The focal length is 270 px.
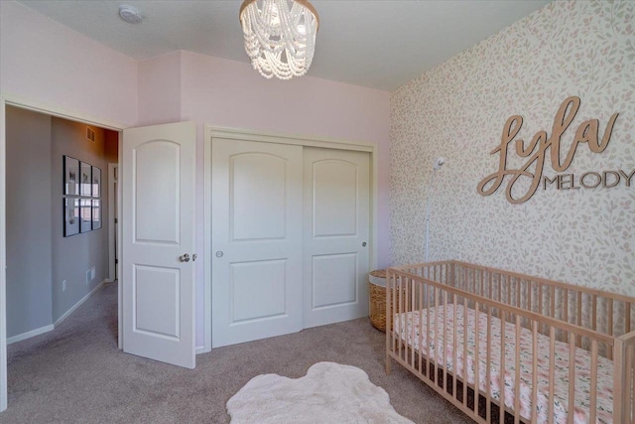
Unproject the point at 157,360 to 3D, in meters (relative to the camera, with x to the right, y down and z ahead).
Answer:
(-1.26, 1.17, 2.16)

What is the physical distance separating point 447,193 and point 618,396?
5.64 feet

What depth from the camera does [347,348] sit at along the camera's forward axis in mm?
2371

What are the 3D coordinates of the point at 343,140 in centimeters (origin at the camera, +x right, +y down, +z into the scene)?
(28, -75, 288)

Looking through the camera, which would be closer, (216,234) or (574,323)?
(574,323)

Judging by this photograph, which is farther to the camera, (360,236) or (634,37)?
(360,236)

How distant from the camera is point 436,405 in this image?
5.48 ft

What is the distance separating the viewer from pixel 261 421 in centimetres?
153

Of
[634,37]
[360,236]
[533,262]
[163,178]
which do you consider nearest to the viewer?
[634,37]

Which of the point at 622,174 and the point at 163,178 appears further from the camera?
the point at 163,178

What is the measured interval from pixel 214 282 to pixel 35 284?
5.66ft

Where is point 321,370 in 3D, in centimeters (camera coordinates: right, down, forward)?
(3, 117, 202)

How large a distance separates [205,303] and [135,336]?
58 cm

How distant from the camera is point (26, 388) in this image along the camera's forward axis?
1800 mm

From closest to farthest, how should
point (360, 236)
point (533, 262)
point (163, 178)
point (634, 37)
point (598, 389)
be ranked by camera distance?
1. point (598, 389)
2. point (634, 37)
3. point (533, 262)
4. point (163, 178)
5. point (360, 236)

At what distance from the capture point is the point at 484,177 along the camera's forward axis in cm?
212

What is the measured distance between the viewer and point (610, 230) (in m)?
1.47

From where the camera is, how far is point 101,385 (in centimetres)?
185

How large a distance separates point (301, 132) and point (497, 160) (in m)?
1.68

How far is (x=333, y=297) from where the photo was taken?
116 inches

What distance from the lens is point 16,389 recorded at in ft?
5.85

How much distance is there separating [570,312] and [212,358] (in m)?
2.48

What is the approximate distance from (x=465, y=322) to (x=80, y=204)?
4.16m
